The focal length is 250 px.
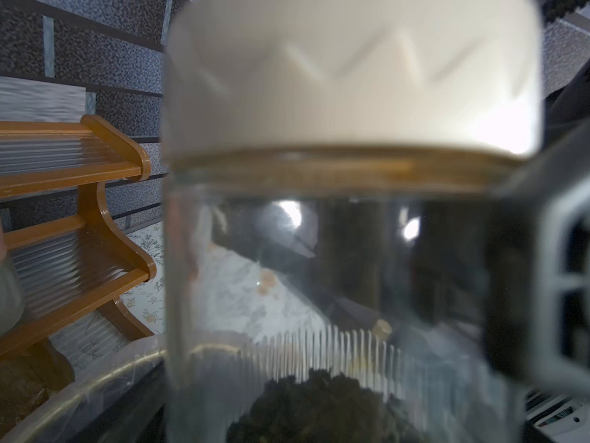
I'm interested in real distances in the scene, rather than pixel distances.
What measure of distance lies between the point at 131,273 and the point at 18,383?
0.514 feet

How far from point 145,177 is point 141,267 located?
12.5cm

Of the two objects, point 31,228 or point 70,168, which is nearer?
point 70,168

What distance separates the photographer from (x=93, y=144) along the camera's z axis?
30.5cm

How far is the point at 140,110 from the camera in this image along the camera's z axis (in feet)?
1.685

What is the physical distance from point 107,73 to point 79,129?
186mm

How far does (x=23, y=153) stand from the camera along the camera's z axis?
0.812 feet

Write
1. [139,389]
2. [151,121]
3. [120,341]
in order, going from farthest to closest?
1. [151,121]
2. [120,341]
3. [139,389]

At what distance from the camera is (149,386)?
0.068 meters

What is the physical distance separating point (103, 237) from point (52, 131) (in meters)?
0.143

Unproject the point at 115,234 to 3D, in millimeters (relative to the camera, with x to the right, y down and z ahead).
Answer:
(-254, 17, 363)

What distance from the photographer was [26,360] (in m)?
0.324

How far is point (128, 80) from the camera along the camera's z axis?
464 millimetres

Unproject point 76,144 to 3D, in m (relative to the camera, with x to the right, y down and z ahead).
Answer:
(-0.248, -0.082, 0.291)

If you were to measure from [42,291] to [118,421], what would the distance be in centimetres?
33.4

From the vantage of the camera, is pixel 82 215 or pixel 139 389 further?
pixel 82 215

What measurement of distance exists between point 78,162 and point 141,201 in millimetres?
388

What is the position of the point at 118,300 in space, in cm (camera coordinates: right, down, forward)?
(-29.1, 12.2, 42.3)

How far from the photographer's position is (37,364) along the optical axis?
1.079 ft

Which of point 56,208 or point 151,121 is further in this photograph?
point 151,121

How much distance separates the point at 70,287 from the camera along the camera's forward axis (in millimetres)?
306

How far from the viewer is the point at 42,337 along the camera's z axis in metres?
0.259

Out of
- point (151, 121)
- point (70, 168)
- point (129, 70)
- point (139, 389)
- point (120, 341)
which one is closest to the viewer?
point (139, 389)
